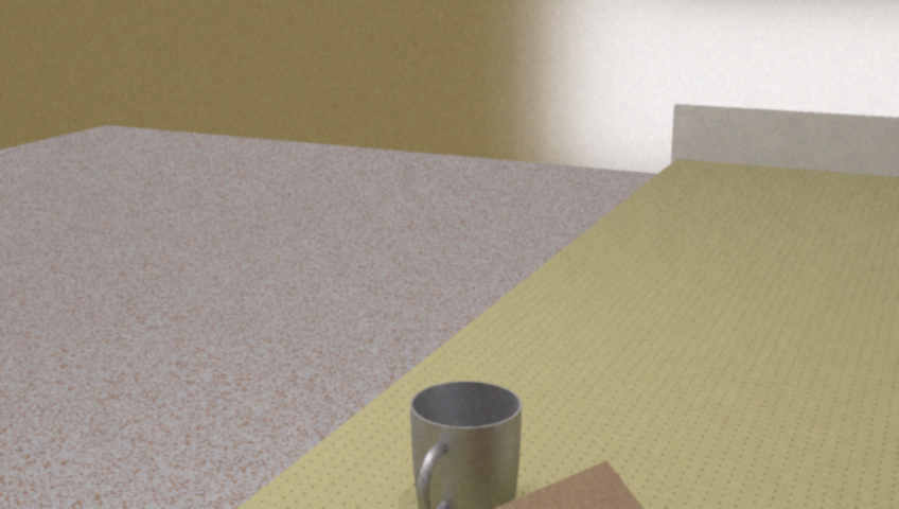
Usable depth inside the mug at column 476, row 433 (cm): 9.3
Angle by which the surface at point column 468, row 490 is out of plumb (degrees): 4
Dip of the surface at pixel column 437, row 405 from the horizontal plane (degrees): 89
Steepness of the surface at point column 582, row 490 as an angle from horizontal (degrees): 32
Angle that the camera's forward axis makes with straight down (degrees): 73
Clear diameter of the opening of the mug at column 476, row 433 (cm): 8.9
